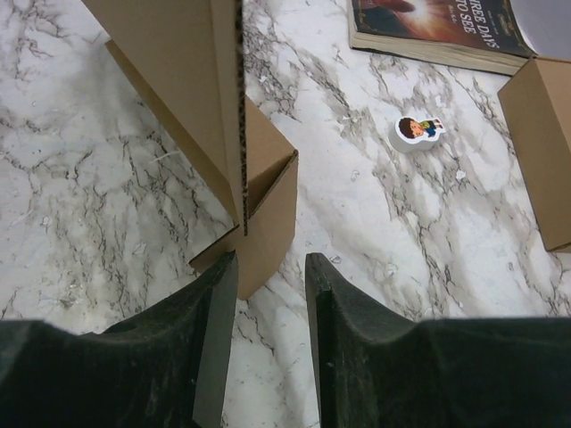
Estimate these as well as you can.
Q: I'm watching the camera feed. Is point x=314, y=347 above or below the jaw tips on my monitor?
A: below
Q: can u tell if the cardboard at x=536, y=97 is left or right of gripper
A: right
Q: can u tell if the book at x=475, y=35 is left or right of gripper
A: right
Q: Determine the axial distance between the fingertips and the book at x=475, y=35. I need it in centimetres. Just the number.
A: 32.0
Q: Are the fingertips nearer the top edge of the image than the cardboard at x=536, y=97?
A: no
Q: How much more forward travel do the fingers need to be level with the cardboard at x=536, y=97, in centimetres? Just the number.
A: 20.7
